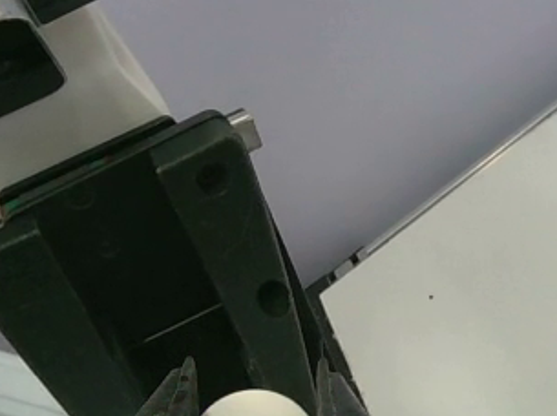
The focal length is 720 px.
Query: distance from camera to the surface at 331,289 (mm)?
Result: 706 mm
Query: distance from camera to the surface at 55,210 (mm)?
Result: 175 mm
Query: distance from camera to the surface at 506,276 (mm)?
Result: 568 mm
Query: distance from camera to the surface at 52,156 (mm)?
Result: 184 mm
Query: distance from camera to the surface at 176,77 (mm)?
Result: 646 mm
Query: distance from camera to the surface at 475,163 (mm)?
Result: 734 mm
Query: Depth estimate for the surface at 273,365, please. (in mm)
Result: 173 mm
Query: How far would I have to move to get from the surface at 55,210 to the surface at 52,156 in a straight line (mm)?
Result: 16 mm
